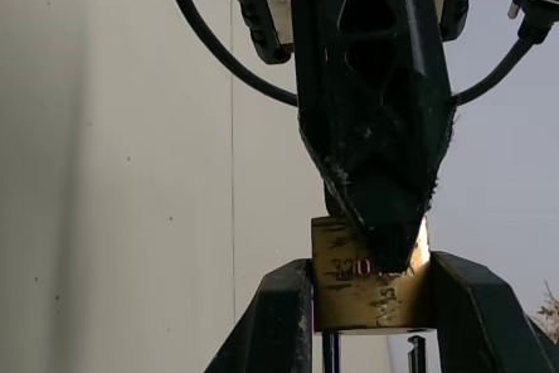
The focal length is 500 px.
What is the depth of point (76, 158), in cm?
25.8
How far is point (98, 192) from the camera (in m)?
0.264
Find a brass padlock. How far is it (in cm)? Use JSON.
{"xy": [358, 299], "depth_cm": 9.3}
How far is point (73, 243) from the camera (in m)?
0.239
